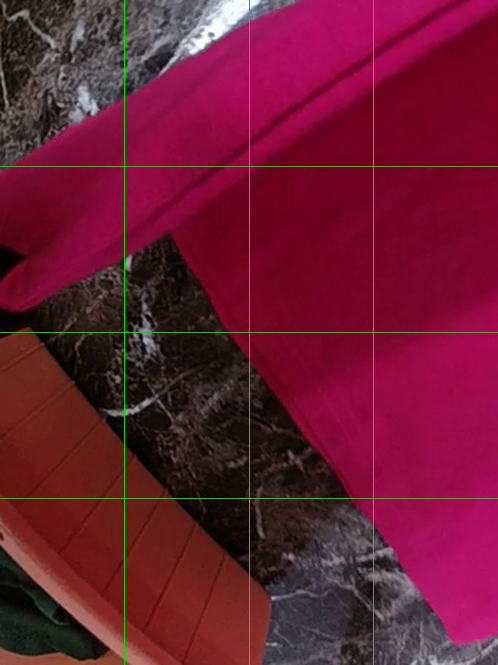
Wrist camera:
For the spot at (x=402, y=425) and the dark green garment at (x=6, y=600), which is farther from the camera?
the dark green garment at (x=6, y=600)
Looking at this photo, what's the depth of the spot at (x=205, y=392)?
233 mm
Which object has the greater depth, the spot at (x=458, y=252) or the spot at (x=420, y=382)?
the spot at (x=420, y=382)
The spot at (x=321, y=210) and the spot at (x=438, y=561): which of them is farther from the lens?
the spot at (x=438, y=561)
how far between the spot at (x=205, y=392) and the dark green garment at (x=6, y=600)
265 mm
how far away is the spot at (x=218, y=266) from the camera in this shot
198 mm
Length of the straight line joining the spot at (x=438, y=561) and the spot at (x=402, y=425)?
91 mm
